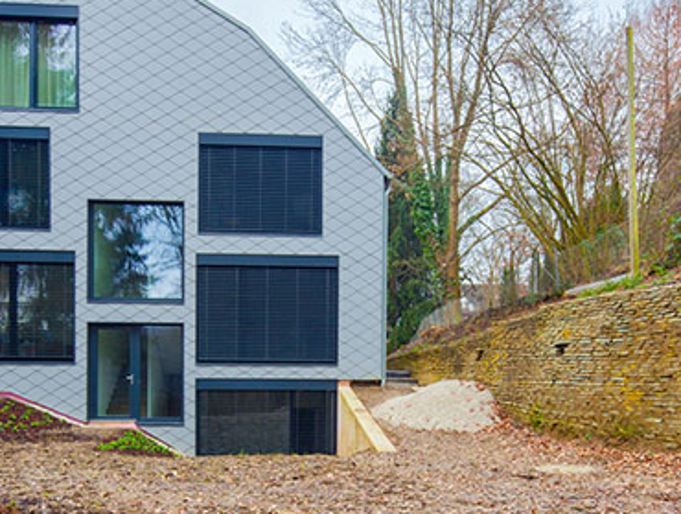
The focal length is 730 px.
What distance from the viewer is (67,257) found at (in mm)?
12622

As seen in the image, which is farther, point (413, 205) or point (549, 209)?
point (413, 205)

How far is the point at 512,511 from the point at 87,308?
9.49 metres

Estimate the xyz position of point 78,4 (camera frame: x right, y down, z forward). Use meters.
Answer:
(-4.85, -4.67, 12.75)

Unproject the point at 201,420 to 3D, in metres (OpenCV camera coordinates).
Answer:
(-2.53, 2.94, 13.14)

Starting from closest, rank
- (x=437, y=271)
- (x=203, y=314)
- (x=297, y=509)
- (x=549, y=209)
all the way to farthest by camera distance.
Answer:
1. (x=297, y=509)
2. (x=203, y=314)
3. (x=549, y=209)
4. (x=437, y=271)

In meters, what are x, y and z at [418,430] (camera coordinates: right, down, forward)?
(1.18, 2.70, 11.91)

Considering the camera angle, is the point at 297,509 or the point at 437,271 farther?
the point at 437,271

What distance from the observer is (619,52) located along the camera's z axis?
704 inches

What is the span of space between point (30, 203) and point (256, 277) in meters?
4.33

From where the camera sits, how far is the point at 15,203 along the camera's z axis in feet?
41.2

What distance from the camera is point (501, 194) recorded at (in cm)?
1972

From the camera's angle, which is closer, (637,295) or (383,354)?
(637,295)

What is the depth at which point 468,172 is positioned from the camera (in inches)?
816

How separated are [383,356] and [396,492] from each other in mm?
7819

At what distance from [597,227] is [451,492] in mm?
12064

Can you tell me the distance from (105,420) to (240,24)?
25.0 ft

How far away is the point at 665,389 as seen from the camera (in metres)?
9.06

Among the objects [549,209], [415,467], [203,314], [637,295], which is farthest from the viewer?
[549,209]

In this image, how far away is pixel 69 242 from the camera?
12608 millimetres

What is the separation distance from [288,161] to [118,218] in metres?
3.31

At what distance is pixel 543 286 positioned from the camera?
1518 cm

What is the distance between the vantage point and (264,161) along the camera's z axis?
13.4 metres
